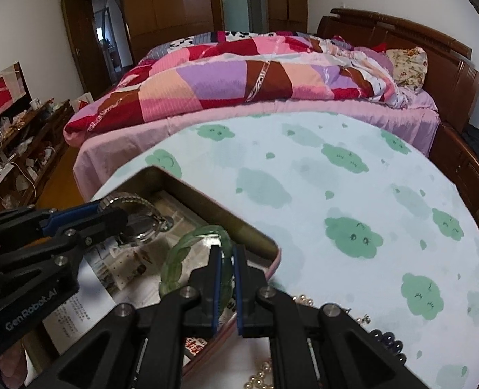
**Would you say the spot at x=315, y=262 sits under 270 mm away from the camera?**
Yes.

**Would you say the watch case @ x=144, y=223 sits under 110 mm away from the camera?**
No.

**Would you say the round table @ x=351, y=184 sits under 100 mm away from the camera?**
No.

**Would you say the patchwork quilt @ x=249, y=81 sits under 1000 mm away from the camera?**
Yes.

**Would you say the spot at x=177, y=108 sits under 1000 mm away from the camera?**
Yes.

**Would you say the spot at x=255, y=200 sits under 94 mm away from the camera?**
No.

